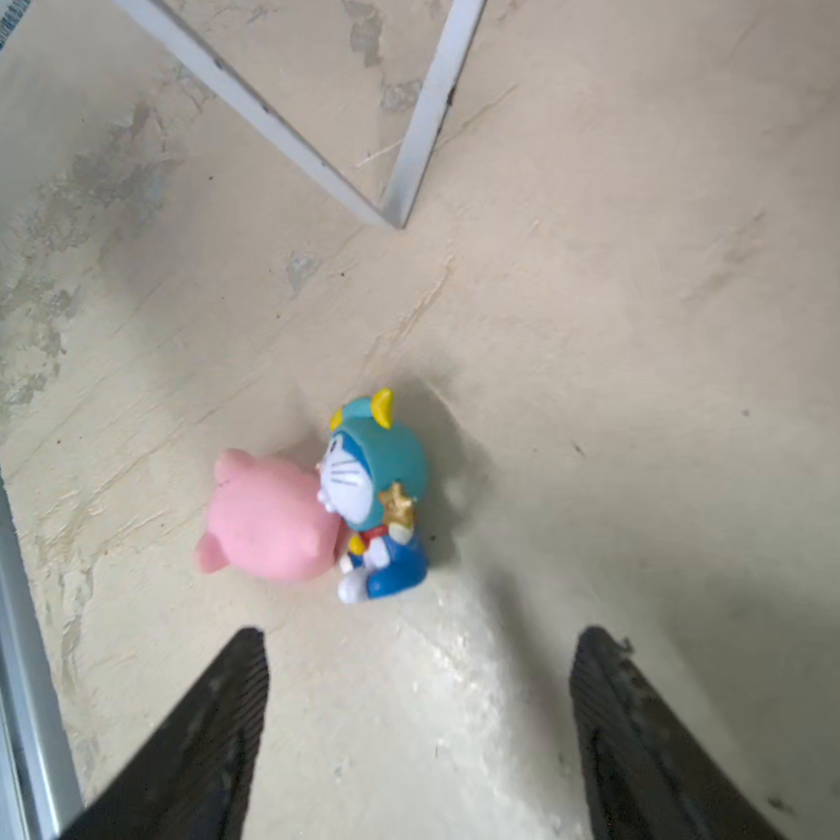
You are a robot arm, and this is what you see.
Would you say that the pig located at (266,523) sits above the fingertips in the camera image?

Yes.

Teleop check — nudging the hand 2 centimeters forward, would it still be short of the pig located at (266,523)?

Yes

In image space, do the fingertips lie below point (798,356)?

Yes.

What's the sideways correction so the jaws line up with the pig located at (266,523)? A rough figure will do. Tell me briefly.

Approximately 4 centimeters left.

